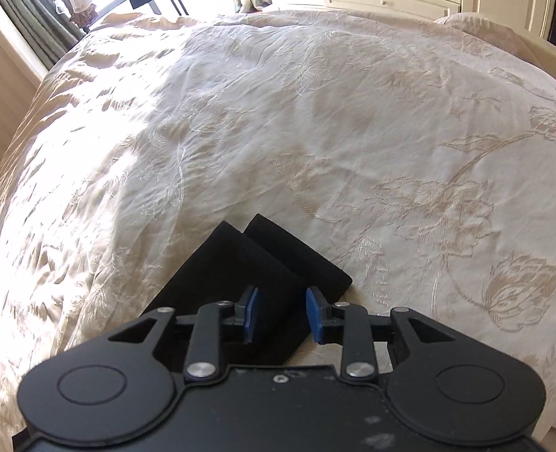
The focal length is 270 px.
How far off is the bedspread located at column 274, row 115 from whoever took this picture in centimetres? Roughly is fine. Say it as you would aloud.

twenty-seven centimetres

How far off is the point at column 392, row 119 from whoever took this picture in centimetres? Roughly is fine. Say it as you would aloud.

twenty-one centimetres

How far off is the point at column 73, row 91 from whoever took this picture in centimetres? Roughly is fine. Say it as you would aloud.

sixty-four centimetres

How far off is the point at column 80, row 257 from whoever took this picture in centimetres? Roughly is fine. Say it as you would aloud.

twenty-eight centimetres

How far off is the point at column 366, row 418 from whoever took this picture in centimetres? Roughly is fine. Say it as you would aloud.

four centimetres

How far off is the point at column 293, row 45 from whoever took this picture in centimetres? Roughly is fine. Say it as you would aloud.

thirty-one centimetres

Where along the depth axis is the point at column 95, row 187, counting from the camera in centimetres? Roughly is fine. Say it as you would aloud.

thirty-three centimetres

